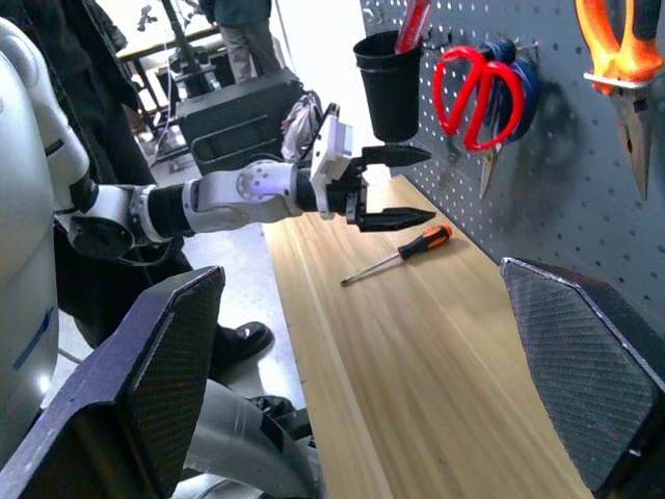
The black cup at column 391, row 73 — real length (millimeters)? It comes to about 128 millimeters.
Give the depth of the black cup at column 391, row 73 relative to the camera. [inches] It's roughly 18 inches from the lens.
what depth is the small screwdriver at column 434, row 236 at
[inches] Around 23 inches.
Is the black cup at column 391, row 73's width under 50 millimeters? nope
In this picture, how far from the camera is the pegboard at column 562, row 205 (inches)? Maybe 16 inches.
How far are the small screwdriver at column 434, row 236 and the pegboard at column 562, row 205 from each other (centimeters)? The distance is about 21 centimeters.
